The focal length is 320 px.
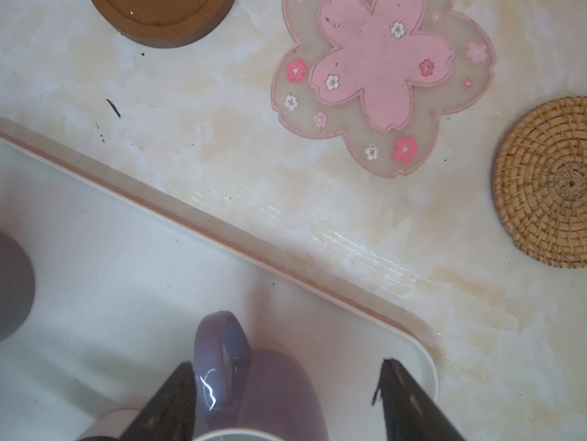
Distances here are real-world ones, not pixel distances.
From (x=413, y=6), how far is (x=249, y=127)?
0.139 metres

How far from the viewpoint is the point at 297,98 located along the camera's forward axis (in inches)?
8.58

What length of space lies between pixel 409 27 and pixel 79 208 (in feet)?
0.849

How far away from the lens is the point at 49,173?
0.215 m

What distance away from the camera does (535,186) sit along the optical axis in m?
0.219

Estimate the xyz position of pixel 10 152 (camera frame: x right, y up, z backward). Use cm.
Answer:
(-19.9, 4.4, -21.3)

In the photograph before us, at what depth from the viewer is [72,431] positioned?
0.727ft

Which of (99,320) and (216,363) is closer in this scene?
(216,363)

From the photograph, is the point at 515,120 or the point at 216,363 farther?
the point at 515,120

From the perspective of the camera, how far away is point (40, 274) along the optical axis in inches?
8.55

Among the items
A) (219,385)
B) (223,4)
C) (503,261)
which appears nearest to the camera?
(219,385)

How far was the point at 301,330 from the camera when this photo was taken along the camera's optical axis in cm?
22.3

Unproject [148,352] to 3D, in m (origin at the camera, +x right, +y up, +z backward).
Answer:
(-0.100, -0.084, -0.221)

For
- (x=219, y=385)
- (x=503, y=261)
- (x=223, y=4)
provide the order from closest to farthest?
(x=219, y=385) < (x=223, y=4) < (x=503, y=261)

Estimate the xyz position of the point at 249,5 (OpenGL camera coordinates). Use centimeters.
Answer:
(-3.2, 14.2, -21.5)

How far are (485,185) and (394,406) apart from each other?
18.3 cm

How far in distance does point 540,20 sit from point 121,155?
0.307 m

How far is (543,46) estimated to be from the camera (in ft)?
0.722

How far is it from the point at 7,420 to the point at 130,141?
19.8 cm

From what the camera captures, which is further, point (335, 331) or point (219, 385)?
point (335, 331)

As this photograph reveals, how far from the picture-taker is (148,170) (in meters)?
0.218

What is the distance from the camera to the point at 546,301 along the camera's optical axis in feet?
0.746
